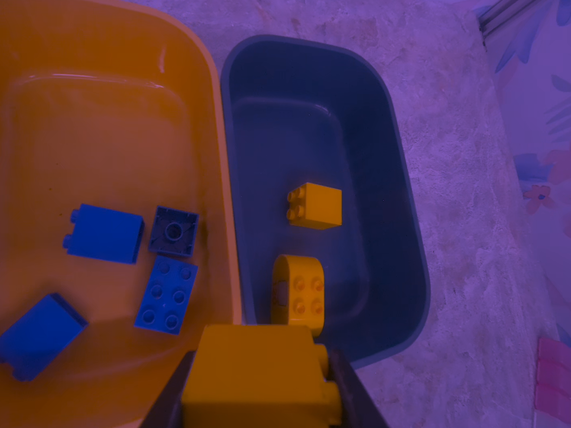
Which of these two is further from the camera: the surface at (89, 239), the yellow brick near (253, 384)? The surface at (89, 239)
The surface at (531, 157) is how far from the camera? 50.9cm
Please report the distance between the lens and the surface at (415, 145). 36.9cm
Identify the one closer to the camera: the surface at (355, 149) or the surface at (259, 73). The surface at (259, 73)
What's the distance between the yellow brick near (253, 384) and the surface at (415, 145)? 36.9cm
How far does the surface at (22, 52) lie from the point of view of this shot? 17.1cm
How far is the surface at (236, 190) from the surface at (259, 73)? 12.2cm
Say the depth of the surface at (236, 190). 18.2cm
